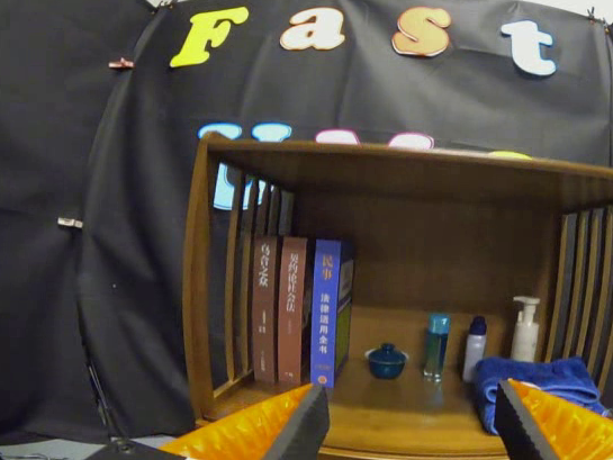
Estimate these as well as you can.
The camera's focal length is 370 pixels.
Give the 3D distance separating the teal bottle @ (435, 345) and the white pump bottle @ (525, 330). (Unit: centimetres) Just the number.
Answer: 16
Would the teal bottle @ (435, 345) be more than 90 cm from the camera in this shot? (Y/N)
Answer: N
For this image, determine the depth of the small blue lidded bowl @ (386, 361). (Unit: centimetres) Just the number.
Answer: 57
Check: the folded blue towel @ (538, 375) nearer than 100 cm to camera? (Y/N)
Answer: Y
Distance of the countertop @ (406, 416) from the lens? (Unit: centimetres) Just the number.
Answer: 43
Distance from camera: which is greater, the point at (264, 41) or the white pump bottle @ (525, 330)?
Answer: point at (264, 41)
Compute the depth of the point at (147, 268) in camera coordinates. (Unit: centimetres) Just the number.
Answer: 121
